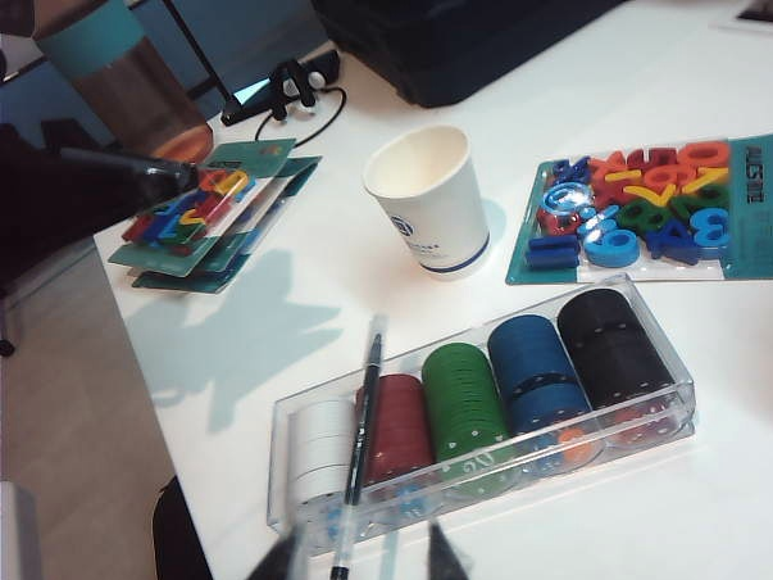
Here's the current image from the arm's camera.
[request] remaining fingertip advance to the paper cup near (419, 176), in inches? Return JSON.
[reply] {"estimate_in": 13.1}
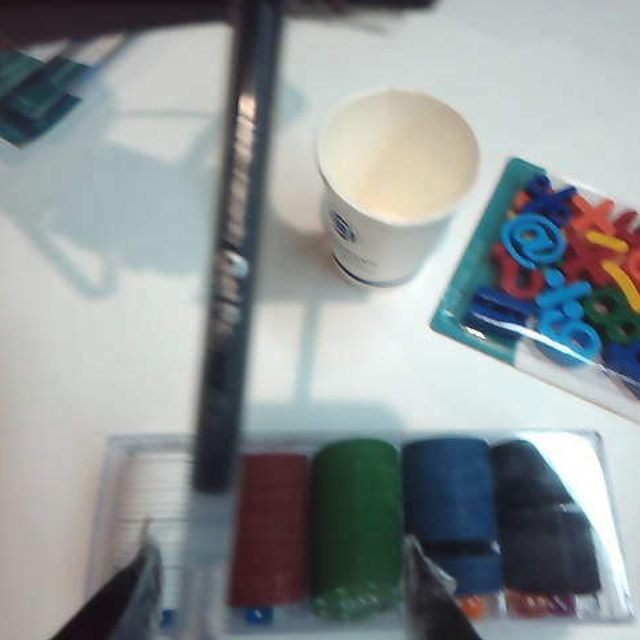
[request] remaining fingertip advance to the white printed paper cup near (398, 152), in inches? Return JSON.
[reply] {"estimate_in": 9.4}
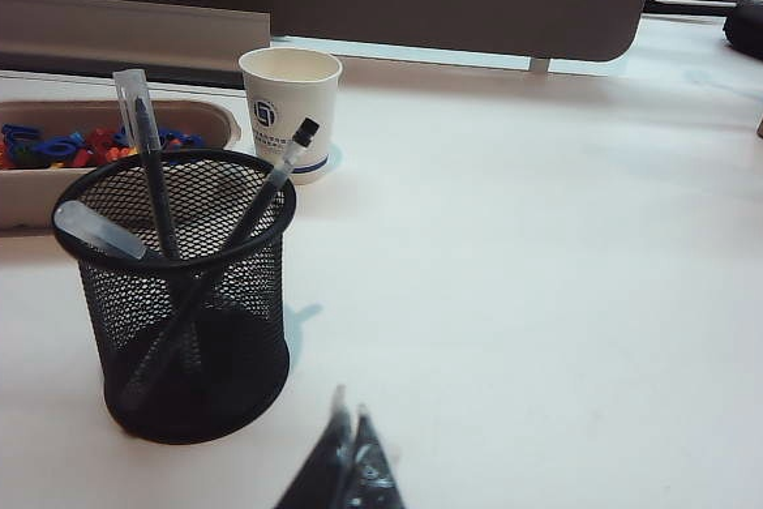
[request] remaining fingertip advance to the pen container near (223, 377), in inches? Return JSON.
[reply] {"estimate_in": 4.3}
